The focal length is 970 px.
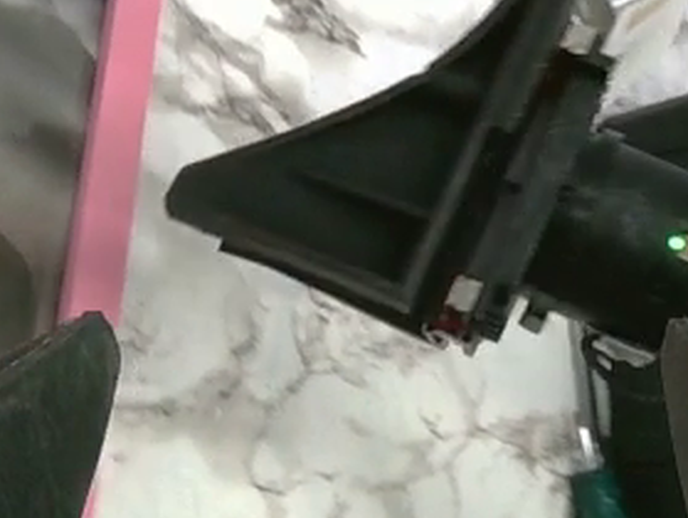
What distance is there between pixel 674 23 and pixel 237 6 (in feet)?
0.68

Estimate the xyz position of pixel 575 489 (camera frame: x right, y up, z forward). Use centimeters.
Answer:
(15.1, -15.0, 62.1)

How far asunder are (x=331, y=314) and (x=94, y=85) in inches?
6.25

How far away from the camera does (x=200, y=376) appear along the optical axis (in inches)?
15.63

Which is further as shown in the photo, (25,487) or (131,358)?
(131,358)

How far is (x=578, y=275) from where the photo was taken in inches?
10.65

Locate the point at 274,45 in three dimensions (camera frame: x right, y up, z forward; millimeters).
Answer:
(-32, 101, 459)

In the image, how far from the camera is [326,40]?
49.0 centimetres

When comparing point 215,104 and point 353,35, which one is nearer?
point 215,104

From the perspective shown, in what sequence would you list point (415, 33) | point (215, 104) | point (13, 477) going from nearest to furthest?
1. point (13, 477)
2. point (215, 104)
3. point (415, 33)

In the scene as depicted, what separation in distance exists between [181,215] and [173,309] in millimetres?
117

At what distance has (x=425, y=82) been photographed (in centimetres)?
26.5

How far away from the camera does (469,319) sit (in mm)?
262

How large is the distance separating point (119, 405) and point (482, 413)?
255mm

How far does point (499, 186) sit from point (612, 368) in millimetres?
479

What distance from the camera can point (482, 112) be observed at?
256 mm

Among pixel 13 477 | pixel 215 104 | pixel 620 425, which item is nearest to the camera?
pixel 13 477

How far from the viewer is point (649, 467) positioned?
672mm

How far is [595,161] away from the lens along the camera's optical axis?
0.27 m

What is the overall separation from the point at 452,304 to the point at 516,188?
0.04 meters

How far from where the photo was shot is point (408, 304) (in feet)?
0.83

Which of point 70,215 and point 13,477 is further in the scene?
point 70,215

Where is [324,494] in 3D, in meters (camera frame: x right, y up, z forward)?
(-0.008, -0.106, 0.444)
